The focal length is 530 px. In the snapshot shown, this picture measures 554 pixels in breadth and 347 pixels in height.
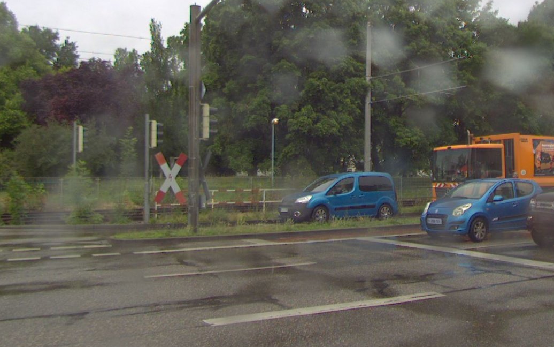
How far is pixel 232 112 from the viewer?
36.0 metres

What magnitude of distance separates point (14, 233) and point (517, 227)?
14119mm

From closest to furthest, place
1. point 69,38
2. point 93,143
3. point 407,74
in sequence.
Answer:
point 93,143, point 407,74, point 69,38

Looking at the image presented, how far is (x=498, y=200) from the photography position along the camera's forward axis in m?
12.4

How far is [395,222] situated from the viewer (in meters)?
15.9

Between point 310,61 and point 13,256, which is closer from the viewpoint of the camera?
point 13,256

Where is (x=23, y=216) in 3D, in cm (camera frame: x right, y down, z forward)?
(-776, 125, 1682)

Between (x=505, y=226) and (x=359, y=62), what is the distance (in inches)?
1008

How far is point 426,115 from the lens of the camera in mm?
38502

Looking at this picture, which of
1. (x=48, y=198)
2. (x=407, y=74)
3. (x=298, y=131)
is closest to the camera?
(x=48, y=198)

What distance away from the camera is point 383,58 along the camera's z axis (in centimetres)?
3717

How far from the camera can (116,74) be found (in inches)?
1631

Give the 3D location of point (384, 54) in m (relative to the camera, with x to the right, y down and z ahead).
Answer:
(7.75, -8.18, 37.31)

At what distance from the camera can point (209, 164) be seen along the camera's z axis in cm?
1346

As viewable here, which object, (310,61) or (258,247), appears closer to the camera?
(258,247)

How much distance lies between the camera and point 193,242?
511 inches

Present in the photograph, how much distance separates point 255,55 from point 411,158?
539 inches

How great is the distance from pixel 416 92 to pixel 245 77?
1306cm

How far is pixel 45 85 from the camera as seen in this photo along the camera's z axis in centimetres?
3879

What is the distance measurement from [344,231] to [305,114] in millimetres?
17063

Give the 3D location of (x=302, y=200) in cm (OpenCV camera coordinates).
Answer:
(85, 83, 1718)

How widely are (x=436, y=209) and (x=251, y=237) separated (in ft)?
14.8

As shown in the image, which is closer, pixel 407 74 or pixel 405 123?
pixel 405 123
